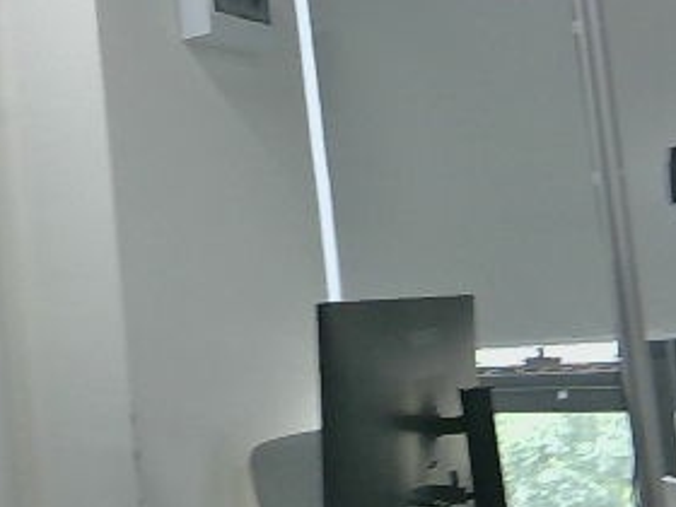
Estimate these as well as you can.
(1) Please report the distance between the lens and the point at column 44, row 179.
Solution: 2.63m
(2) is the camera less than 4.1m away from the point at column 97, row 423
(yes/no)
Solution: yes
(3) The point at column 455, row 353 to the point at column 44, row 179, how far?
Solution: 1.43m
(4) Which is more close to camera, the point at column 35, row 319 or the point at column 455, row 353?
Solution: the point at column 455, row 353
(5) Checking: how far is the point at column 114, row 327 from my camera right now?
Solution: 2.52m
